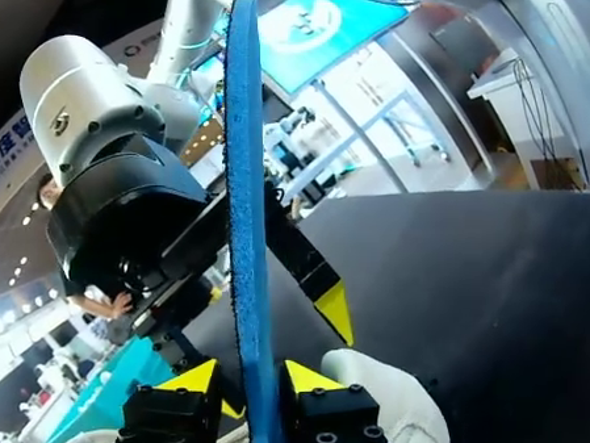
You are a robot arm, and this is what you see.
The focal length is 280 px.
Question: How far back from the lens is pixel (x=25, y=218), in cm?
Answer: 408.4 centimeters.

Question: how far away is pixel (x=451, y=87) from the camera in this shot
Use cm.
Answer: 147.0 centimeters.

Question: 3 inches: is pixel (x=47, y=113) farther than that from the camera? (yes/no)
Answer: Yes.

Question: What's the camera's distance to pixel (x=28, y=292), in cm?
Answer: 361.1 centimeters.

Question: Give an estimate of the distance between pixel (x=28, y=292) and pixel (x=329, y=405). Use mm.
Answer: 6630 millimeters.

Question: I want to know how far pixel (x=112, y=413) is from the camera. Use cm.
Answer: 29.4 centimeters.

